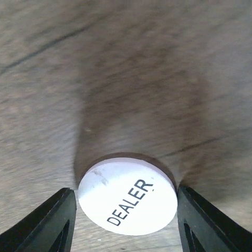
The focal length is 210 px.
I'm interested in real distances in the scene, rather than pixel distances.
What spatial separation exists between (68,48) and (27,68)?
0.062 ft

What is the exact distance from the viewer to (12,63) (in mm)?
76

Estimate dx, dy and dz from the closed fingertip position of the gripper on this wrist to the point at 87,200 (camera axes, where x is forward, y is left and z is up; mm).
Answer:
(3, 18, -1)

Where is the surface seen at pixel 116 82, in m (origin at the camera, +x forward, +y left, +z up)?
(0.075, 0.004, 0.016)

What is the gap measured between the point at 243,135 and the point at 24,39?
0.289 ft

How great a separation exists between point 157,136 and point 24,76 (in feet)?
0.186

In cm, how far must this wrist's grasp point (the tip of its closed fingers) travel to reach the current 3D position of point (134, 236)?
3.2

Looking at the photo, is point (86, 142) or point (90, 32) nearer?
point (90, 32)

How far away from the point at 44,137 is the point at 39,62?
0.032 metres

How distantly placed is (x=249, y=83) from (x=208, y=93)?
0.013 m

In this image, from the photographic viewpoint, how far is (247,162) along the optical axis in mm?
83

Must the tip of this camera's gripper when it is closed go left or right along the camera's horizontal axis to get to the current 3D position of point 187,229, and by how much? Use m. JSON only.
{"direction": "right", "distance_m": 0.025}

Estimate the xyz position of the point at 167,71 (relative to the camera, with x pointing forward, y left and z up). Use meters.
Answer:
(0.071, -0.014, 0.019)

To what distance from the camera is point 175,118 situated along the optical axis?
79 millimetres

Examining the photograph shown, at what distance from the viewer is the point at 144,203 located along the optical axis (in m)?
0.094

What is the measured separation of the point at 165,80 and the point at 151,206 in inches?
2.26

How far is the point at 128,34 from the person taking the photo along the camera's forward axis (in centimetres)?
6.7

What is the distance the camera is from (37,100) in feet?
0.270

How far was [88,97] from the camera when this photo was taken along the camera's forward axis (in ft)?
0.259

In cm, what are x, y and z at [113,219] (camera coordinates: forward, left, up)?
(10.2, 0.6, -4.7)

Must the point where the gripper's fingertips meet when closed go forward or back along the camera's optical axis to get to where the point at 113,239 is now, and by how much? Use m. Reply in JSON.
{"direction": "forward", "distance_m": 0.021}

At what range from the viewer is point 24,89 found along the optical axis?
0.264ft

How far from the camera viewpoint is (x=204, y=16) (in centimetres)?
6.2
